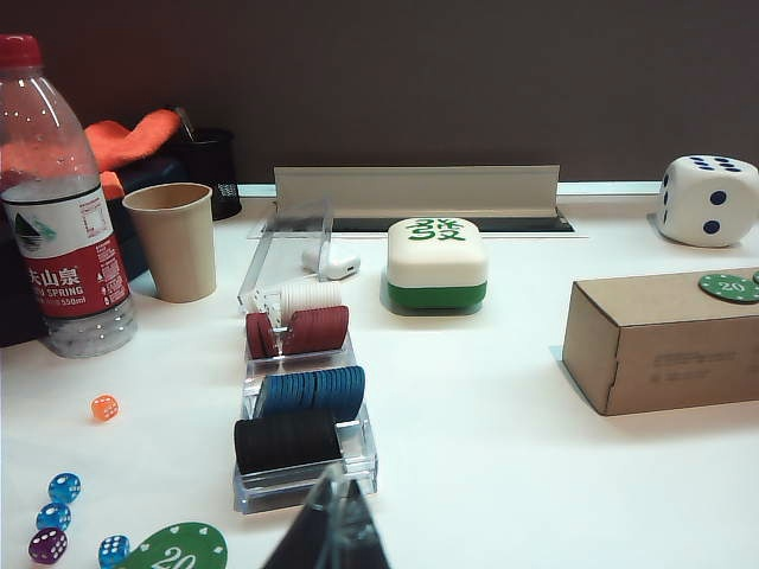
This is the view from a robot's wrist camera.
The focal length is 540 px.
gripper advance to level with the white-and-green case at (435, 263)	33.2 centimeters.
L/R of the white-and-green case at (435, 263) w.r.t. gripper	Right.
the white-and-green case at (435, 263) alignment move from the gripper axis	Right by 4.4 centimeters; down by 11.9 centimeters.
